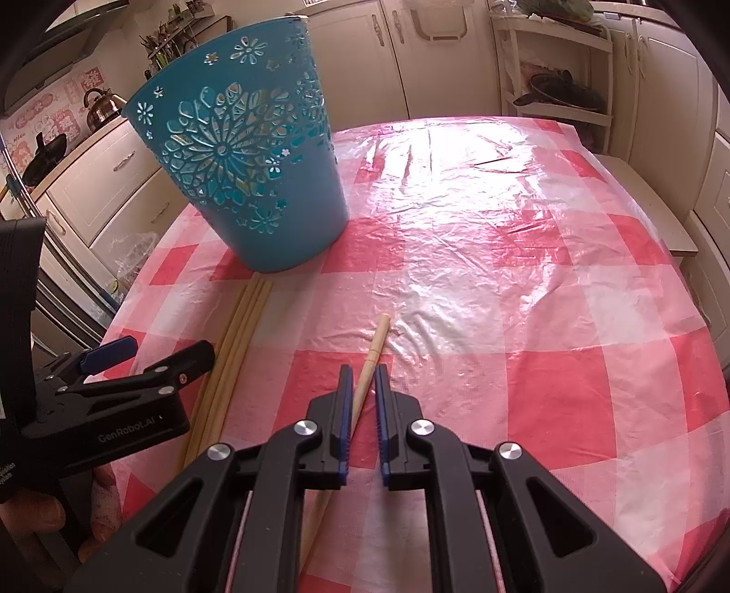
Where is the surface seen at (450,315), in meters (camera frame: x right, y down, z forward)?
(0.044, 0.005, 0.141)

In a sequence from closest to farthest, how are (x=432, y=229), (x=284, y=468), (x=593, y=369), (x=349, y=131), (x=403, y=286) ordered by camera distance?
1. (x=284, y=468)
2. (x=593, y=369)
3. (x=403, y=286)
4. (x=432, y=229)
5. (x=349, y=131)

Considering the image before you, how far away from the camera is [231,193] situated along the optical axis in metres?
0.139

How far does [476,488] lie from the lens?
0.215ft

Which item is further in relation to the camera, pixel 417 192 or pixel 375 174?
pixel 375 174

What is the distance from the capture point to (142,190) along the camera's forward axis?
0.891m

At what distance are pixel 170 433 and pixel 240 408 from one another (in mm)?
51

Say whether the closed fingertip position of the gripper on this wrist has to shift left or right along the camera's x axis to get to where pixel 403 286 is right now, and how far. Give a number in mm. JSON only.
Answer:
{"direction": "right", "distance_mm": 21}

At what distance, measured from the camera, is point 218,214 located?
0.152 m

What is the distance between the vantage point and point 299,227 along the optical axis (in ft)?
0.570

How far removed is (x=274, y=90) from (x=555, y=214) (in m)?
0.197

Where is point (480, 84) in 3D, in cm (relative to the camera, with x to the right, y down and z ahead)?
(42.1, -80.7, 71.9)

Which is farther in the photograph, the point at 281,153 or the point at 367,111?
the point at 367,111

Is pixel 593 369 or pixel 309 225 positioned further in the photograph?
pixel 309 225

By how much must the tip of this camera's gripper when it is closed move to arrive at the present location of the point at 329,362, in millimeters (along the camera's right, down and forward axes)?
(-19, -7, 14)

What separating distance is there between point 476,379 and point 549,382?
0.036 m

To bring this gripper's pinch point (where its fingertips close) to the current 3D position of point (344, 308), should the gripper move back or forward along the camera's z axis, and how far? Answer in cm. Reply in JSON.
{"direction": "forward", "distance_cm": 3.3}

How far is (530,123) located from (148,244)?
113.9 centimetres

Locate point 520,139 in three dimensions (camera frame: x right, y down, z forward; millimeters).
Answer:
(171, -183, 235)

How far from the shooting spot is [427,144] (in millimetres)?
266

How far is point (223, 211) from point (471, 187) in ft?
0.608

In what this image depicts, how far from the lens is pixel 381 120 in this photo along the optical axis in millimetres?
952

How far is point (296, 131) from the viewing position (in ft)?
0.425

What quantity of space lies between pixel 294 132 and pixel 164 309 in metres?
0.195

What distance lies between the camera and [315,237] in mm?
187

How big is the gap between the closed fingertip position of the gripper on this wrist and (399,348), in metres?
0.024

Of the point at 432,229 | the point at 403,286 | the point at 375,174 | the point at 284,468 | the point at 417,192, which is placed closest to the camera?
the point at 284,468
